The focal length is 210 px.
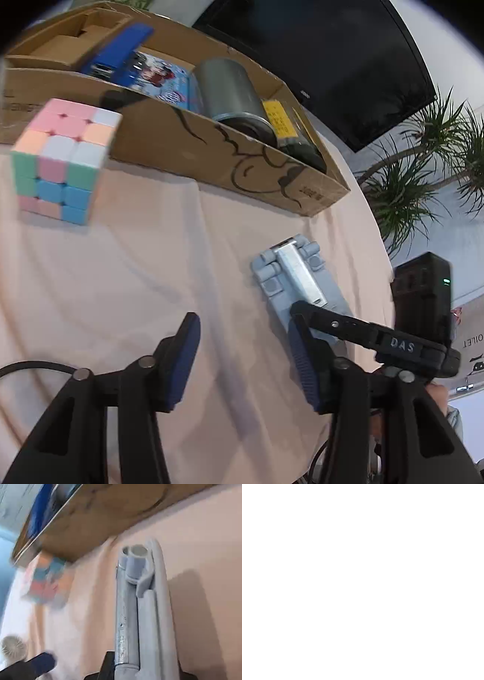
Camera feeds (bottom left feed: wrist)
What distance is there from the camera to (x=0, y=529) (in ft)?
4.729

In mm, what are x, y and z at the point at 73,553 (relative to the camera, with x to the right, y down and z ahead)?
(-63, -38, 269)

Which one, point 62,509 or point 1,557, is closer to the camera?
point 62,509

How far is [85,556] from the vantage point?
0.879 feet

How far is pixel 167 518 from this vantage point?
0.566ft

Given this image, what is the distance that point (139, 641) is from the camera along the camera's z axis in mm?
92

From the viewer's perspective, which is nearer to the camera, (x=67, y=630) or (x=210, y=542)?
(x=210, y=542)

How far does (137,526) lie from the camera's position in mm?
203

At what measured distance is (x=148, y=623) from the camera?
0.091 meters

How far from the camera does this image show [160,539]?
0.564ft

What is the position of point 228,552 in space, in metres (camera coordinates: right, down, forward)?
(0.067, -0.020, 0.118)

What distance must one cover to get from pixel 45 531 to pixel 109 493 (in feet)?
0.321

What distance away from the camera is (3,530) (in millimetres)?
1434

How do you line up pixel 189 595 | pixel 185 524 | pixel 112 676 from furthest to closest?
pixel 185 524 > pixel 189 595 > pixel 112 676

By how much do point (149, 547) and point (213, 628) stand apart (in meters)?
0.059

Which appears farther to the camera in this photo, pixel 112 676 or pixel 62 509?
pixel 62 509

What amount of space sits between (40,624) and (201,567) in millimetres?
283

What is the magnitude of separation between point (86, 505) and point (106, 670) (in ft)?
0.476

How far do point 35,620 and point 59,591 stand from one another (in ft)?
0.363

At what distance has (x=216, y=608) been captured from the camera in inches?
4.42

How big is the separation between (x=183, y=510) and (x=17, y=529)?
152.8cm

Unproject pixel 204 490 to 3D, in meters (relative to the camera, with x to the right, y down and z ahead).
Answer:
(0.066, -0.077, 0.149)

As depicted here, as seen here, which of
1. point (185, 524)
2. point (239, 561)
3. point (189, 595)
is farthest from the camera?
point (185, 524)
